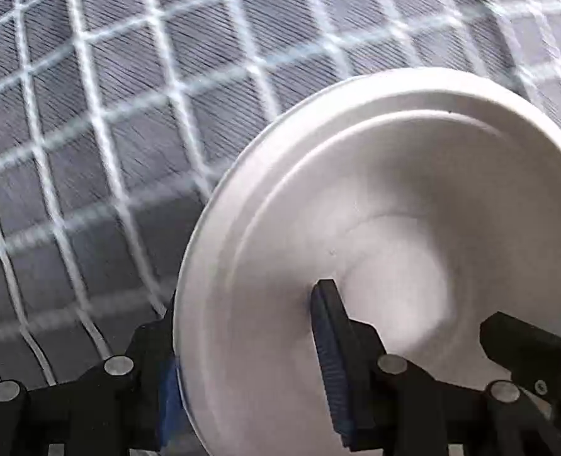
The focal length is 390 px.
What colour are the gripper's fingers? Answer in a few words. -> Black
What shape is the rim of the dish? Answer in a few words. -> Round
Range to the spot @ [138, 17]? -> approx. 159mm
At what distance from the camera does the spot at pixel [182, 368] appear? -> approx. 94mm
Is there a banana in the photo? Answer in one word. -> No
